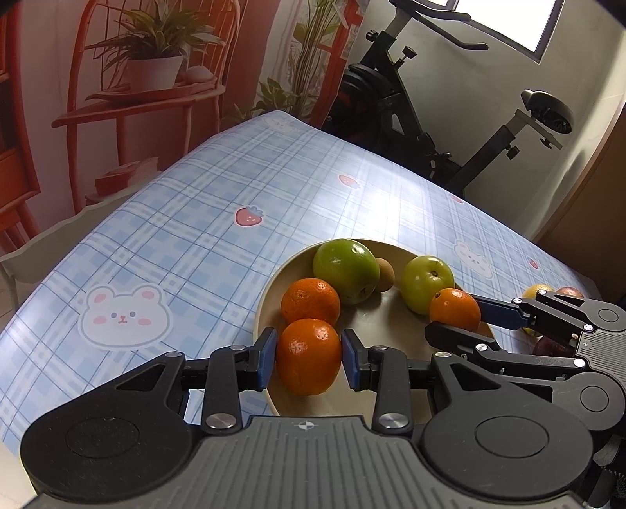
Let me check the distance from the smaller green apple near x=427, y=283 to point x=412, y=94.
Best guess: 129.2 cm.
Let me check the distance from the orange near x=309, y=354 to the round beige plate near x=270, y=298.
Best guess: 5.9 cm.
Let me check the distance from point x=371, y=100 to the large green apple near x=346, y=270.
Best guess: 105.4 cm.
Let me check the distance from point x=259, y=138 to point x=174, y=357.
Best guess: 36.2 cm.
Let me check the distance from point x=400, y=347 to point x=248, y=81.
Best guess: 80.4 cm.
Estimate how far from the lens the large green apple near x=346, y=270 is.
18.8 cm.
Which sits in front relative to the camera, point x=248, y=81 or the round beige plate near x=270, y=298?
The closer one is the round beige plate near x=270, y=298.
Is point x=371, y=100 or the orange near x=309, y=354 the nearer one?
The orange near x=309, y=354 is closest.
